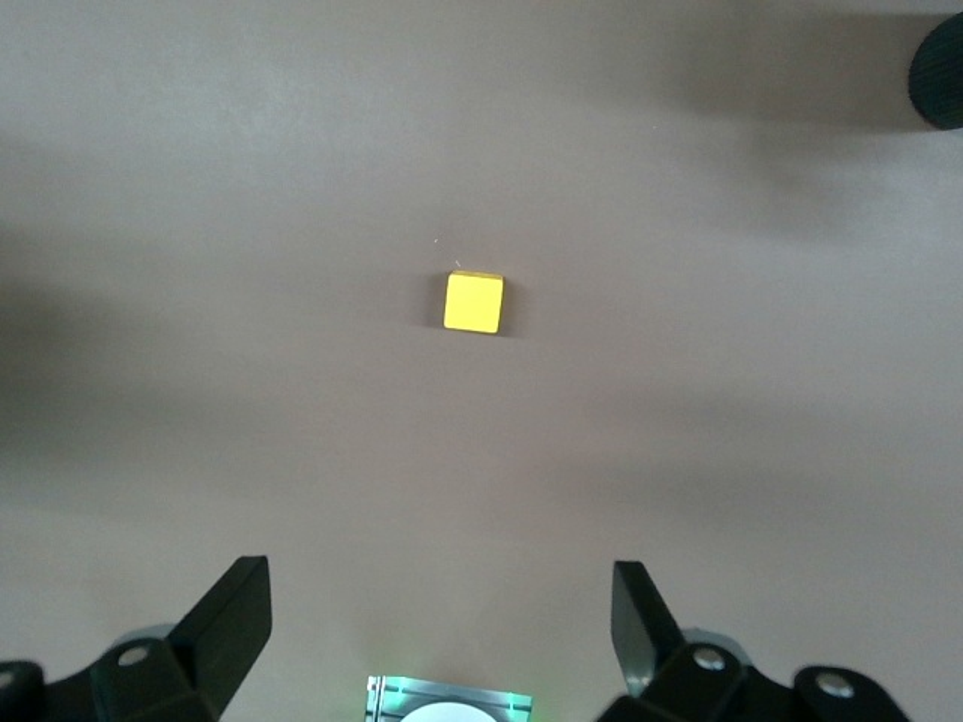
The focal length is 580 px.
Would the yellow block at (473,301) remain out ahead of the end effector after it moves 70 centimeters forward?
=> nope
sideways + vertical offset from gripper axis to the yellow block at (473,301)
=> right by 0.3 centimeters and up by 7.3 centimeters
